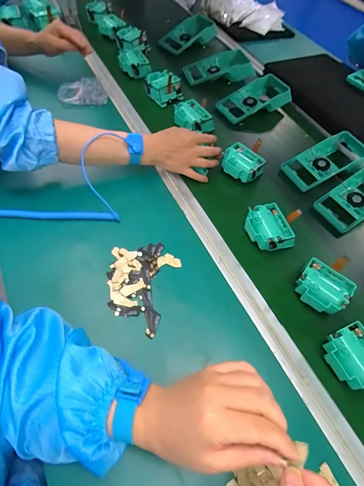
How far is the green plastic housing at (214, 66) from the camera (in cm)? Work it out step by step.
Edge pixels: (188, 83), (248, 60)
Actual size ≈ 17.6 cm
Size in pixels = √((248 - 188)² + (83 - 60)²) = 64 px
Focal length ≈ 290 px
Depth = focal length · actual size / size in pixels = 290 · 17.6 / 64 = 79.8 cm
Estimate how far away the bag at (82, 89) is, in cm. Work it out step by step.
Edge pixels: (57, 94), (107, 94)
Actual size ≈ 11.4 cm
Size in pixels = 107 - 57 = 50 px
Depth = focal length · actual size / size in pixels = 290 · 11.4 / 50 = 66.1 cm
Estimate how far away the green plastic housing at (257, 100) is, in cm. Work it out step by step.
Edge pixels: (223, 115), (285, 84)
Actual size ≈ 17.4 cm
Size in pixels = √((285 - 223)² + (115 - 84)²) = 69 px
Depth = focal length · actual size / size in pixels = 290 · 17.4 / 69 = 73.1 cm
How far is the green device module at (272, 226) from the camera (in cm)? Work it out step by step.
Edge pixels: (244, 228), (291, 228)
Actual size ≈ 8.2 cm
Size in pixels = 291 - 244 = 47 px
Depth = focal length · actual size / size in pixels = 290 · 8.2 / 47 = 50.6 cm
